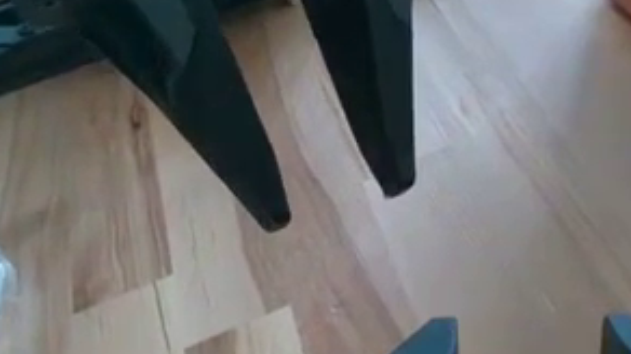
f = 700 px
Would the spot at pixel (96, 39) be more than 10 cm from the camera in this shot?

yes

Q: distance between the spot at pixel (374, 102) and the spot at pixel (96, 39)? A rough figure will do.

6 cm

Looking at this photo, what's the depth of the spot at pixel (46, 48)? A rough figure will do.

44 cm

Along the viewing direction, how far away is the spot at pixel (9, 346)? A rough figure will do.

32 cm

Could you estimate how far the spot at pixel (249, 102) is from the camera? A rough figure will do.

15 cm

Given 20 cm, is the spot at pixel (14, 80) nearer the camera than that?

no

